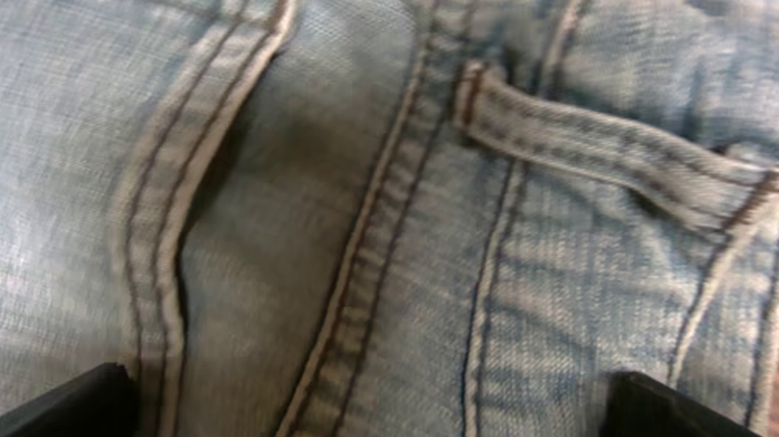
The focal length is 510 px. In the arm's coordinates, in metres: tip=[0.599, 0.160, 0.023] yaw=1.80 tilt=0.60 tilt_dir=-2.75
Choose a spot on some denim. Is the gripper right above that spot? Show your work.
Denim: at (379, 180)
Spot straight below the gripper: (378, 385)
Gap right in the image ≈ 0.000 m
Gap up in the image ≈ 0.043 m
Image right, in the arm's axes = (cos(yaw), sin(yaw)) = (cos(1.80), sin(1.80)) = (-0.227, 0.974)
Image up, in the arm's axes = (-sin(yaw), cos(yaw)) = (-0.974, -0.227)
Move = gap right × image right + gap up × image up = 0.000 × (-0.227, 0.974) + 0.043 × (-0.974, -0.227) = (-0.042, -0.010) m
Goal = tip + move = (0.599, 0.160) + (-0.042, -0.010) = (0.557, 0.150) m
Distance to move = √((-0.042)² + (-0.010)²) = 0.043 m
Lined up (within 0.02 m)? 0.043 ≥ 0.02, so no
